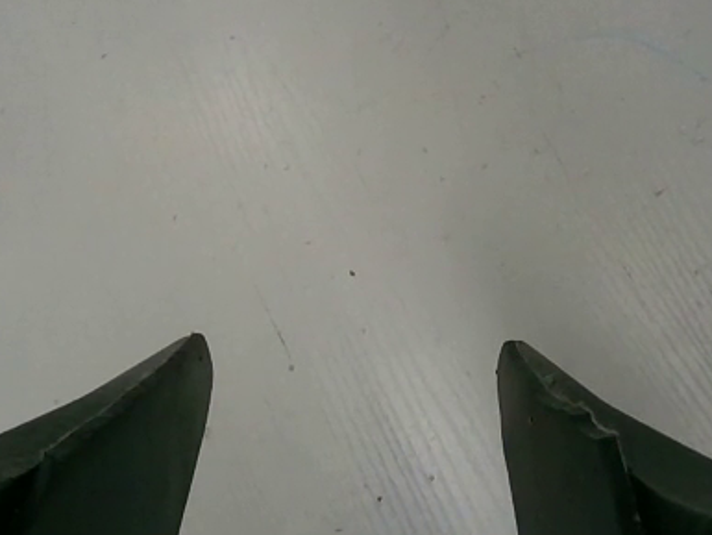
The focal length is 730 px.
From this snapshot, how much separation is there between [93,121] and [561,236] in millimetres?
231

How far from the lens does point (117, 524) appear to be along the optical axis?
100 mm

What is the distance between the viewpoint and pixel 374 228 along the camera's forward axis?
296mm

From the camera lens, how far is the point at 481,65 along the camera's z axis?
290 mm

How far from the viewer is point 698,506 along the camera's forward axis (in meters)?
0.066

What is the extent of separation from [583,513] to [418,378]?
19.1 cm

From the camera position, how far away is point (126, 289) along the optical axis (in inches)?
13.24

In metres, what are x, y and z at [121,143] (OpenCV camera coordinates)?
(-0.112, -0.059, 0.349)

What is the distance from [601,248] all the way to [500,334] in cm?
4.9

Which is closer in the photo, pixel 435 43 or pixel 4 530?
pixel 4 530

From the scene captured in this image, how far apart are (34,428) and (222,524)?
0.729ft

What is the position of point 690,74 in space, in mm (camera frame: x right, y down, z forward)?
(123, -70, 260)

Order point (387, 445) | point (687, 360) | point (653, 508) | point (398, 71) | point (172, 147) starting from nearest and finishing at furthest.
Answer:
point (653, 508) → point (687, 360) → point (387, 445) → point (398, 71) → point (172, 147)

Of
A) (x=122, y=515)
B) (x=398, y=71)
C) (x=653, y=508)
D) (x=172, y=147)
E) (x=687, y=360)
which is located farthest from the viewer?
(x=172, y=147)

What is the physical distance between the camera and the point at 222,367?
0.313 meters

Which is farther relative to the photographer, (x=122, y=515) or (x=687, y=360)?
(x=687, y=360)

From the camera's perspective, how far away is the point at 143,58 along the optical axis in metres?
0.352

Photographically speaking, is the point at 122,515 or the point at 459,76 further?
the point at 459,76

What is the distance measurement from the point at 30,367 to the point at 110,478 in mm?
281

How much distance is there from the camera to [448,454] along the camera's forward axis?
27.2 centimetres

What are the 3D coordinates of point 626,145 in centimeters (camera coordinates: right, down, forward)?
(10.0, -4.5, 26.5)

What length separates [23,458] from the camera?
8.6 centimetres

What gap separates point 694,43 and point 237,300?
207 mm
